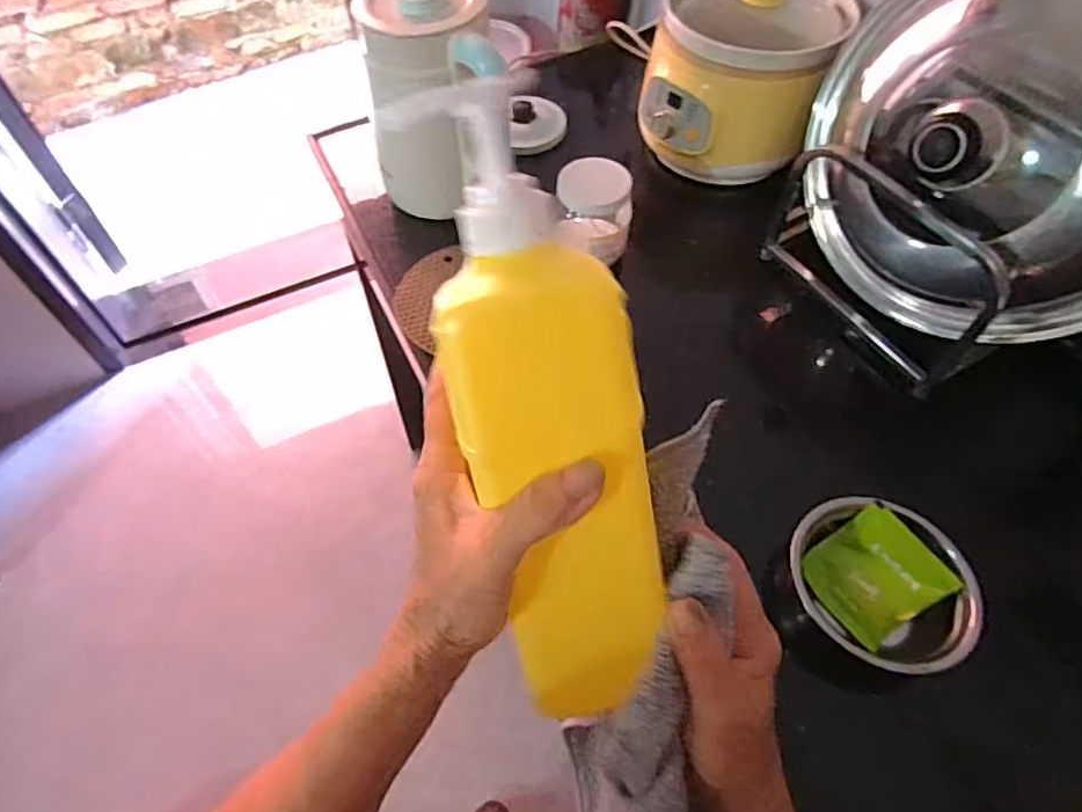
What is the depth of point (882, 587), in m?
0.480
